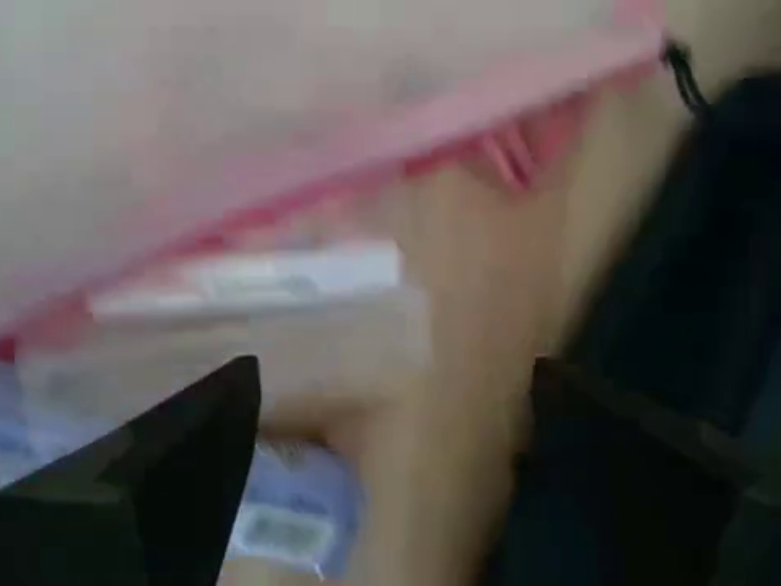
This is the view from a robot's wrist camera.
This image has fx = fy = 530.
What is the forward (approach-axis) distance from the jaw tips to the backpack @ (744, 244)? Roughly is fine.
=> 7 cm.
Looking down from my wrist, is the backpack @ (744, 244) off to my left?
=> Nope.
